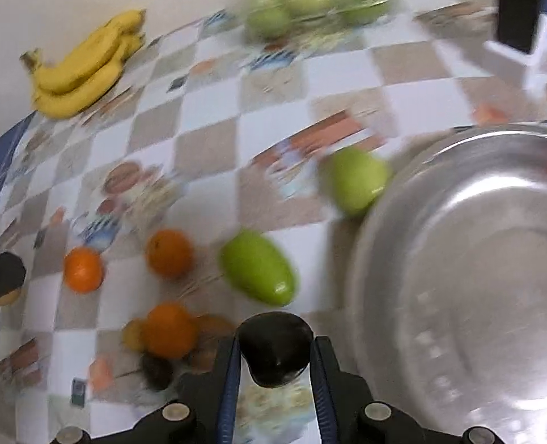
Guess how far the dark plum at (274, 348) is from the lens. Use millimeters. ~117 mm
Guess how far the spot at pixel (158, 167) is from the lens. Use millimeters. ~315 mm
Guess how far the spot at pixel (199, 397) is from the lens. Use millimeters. ~81 mm
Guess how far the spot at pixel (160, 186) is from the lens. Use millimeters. ~302 mm
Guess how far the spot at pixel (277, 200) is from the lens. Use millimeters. ~254 mm
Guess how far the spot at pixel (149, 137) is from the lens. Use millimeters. ~342 mm
